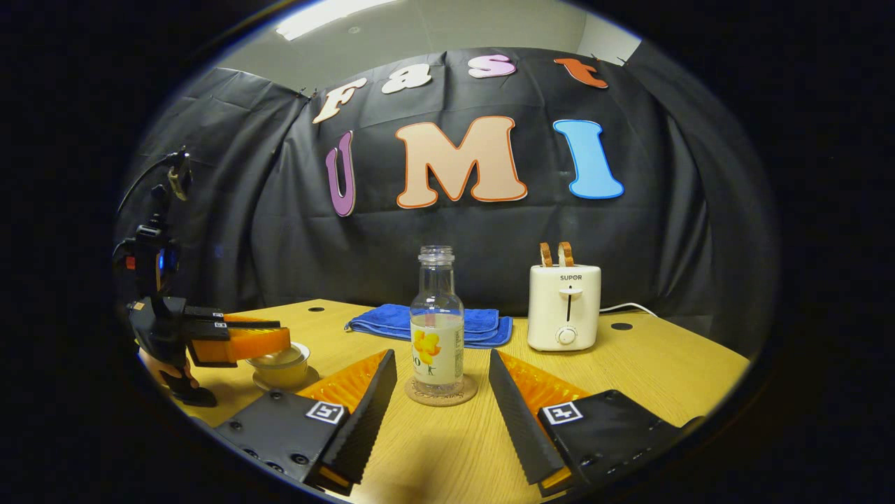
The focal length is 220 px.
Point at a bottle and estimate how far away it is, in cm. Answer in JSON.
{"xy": [436, 306], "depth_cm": 22.3}
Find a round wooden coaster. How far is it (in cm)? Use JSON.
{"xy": [461, 396], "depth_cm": 22.6}
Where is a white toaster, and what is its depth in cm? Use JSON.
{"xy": [563, 285], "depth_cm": 32.7}
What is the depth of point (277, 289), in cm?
83.0
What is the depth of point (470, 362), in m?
0.338
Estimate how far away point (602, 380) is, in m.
0.216
